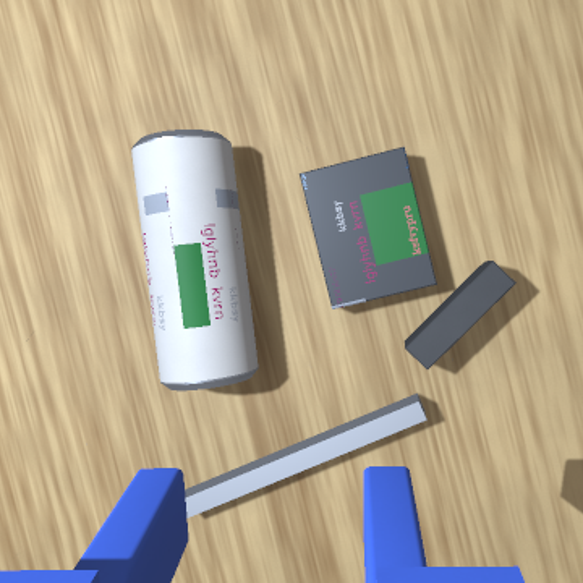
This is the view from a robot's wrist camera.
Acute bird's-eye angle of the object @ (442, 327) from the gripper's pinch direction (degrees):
45°
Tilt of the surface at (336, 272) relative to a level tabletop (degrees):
0°
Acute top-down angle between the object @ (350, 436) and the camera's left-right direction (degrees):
24°
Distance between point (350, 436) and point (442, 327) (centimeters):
8.0 centimetres
